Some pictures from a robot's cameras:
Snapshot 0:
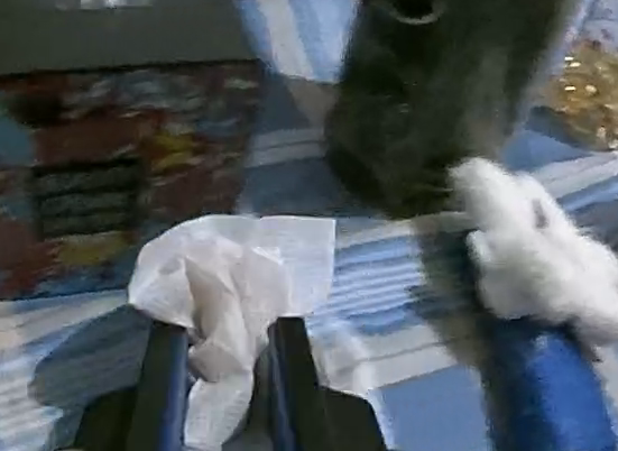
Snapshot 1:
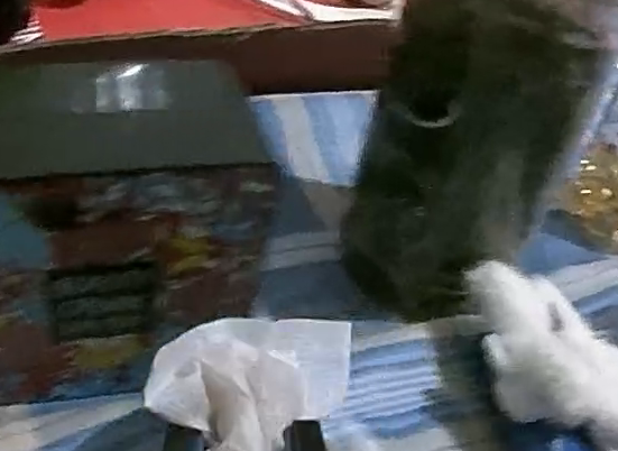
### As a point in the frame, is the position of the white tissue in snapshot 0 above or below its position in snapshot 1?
above

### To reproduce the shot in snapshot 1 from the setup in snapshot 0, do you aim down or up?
up

